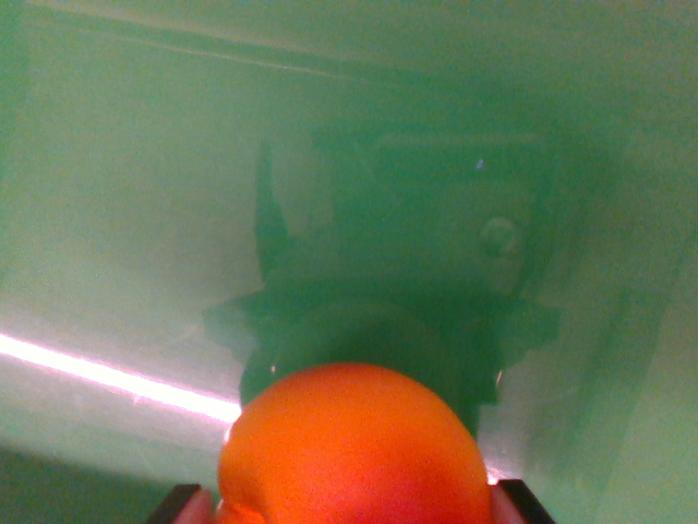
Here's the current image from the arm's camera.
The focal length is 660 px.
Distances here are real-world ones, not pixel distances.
how far apart the spot at (25, 385) and the spot at (480, 206) -> distance from the spot at (25, 385) to the spot at (480, 206) is roughly 4.9in
What is the depth value of the spot at (153, 59)? -> Relative to the camera, the spot at (153, 59) sits at a depth of 6.2in.
how far away is the spot at (480, 206) from the camera in this shot -> The estimated depth of the spot at (480, 206) from the camera is 6.3in.
Estimate how far from the lens the spot at (245, 385) is. -> The spot at (245, 385) appears at a camera distance of 6.8in.
From where this photo was taken, how far away is the spot at (25, 385)? -> The camera sees the spot at (25, 385) at a depth of 6.9in.
From the viewpoint of this shot, is the spot at (606, 39) under 10in away? Return a boolean. -> True
What's the distance from my viewpoint to the spot at (604, 350)? -> The scene depth at the spot at (604, 350) is 6.5in.
